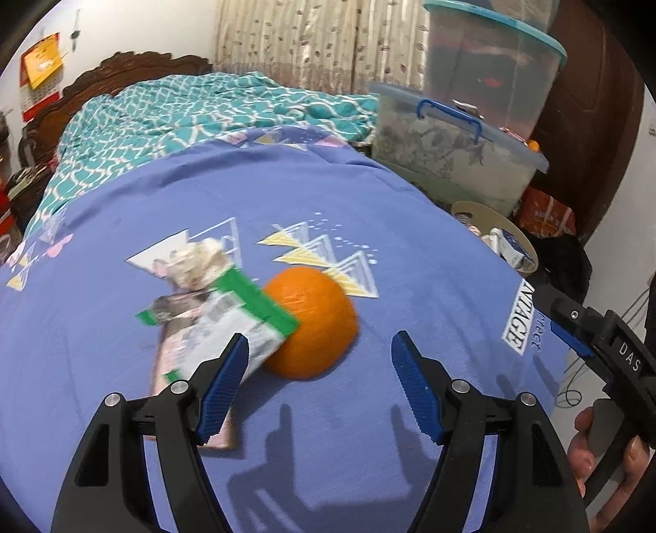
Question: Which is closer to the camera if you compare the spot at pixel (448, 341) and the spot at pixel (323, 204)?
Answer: spot at pixel (448, 341)

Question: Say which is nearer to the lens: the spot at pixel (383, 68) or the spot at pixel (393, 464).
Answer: spot at pixel (393, 464)

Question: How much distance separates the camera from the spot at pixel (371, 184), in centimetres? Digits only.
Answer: 40.5

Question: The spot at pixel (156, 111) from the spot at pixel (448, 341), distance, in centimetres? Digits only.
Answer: 167.7

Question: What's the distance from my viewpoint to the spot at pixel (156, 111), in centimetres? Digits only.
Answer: 99.1

